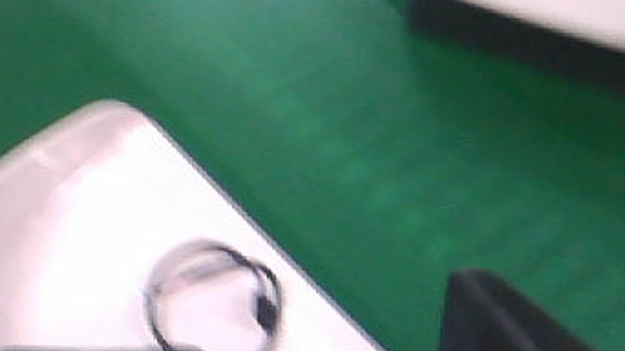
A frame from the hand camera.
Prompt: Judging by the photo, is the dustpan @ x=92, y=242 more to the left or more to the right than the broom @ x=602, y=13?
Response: left

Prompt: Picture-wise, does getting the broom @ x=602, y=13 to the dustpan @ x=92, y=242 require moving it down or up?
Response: down

